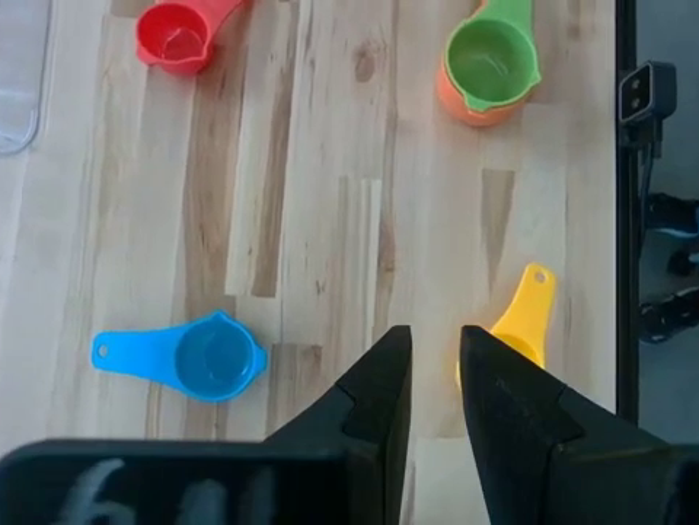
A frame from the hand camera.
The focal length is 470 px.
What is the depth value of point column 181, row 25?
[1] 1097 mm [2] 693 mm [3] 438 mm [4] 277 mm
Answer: 3
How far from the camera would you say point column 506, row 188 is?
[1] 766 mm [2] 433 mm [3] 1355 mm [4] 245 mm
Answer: 2
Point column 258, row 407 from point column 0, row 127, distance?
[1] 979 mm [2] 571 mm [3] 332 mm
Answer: 3
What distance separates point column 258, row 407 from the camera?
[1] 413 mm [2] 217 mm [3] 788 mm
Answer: 1
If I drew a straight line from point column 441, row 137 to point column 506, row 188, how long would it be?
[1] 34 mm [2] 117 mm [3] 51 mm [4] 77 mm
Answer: 4
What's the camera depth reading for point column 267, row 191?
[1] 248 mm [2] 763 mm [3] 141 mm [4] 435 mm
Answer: 4
